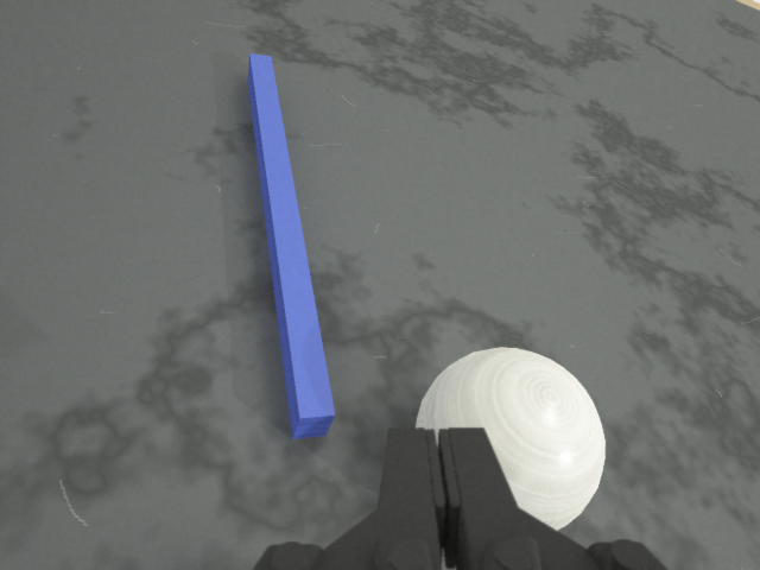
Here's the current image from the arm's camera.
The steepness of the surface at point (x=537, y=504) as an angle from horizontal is 62°.
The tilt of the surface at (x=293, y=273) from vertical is 90°.
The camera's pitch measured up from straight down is 42°.
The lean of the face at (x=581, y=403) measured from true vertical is 66°.
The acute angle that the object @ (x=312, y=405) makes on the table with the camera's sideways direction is 77°.
